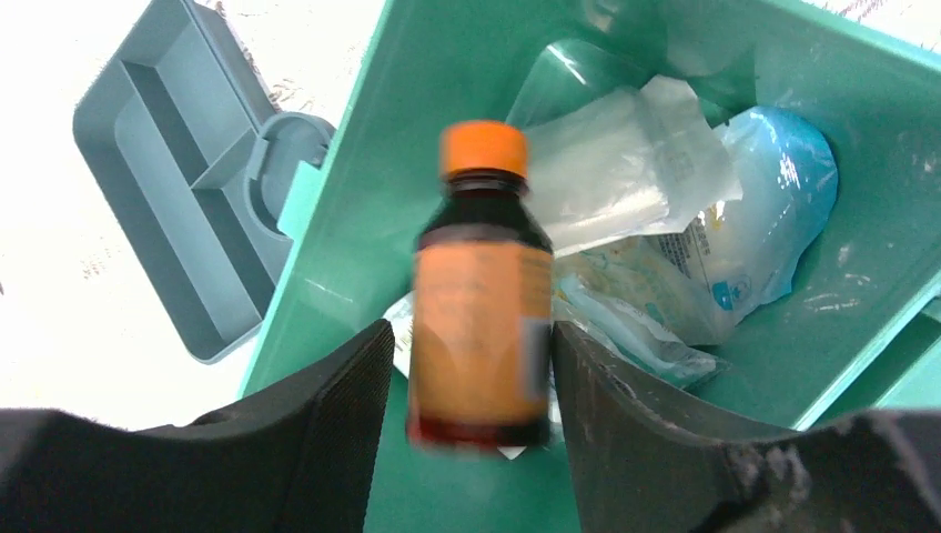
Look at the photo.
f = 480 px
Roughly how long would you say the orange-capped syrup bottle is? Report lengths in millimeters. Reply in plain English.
around 89 mm
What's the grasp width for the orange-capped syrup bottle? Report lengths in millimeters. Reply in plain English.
That'd be about 38 mm.
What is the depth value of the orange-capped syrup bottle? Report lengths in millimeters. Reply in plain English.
Maybe 123 mm.
